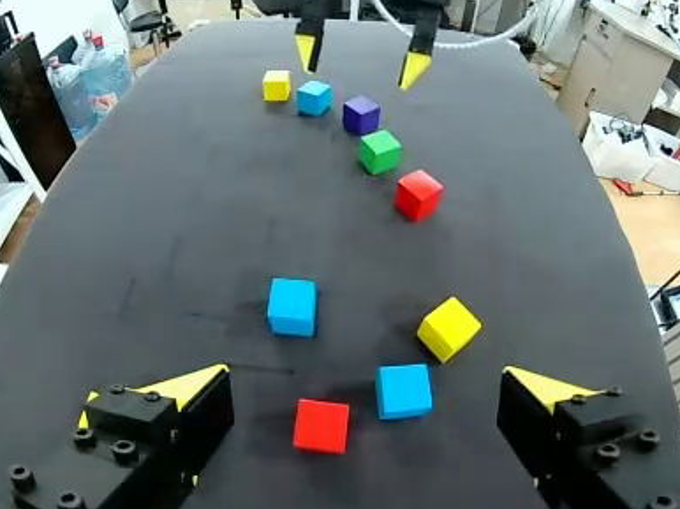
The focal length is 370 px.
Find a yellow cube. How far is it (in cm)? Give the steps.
Pixel: (446, 330)
Edges: (429, 346), (468, 310)
Apparent size = sqrt((468 - 429)^2 + (346 - 310)^2) = 53 px
Physical size ≈ 3.7 cm
Depth = focal length * physical size / apparent size = 370 * 3.7 / 53 = 25.8 cm
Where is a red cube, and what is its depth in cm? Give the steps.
Pixel: (420, 192)
Edges: (400, 212), (434, 178)
Apparent size = sqrt((434 - 400)^2 + (212 - 178)^2) = 48 px
Physical size ≈ 4.4 cm
Depth = focal length * physical size / apparent size = 370 * 4.4 / 48 = 33.9 cm
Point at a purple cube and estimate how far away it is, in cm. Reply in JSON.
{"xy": [360, 110], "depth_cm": 39.6}
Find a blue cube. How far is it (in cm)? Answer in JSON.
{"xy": [404, 383], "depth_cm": 21.9}
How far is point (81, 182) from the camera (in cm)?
34.4
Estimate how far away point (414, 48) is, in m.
0.293
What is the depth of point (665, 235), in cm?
143.8
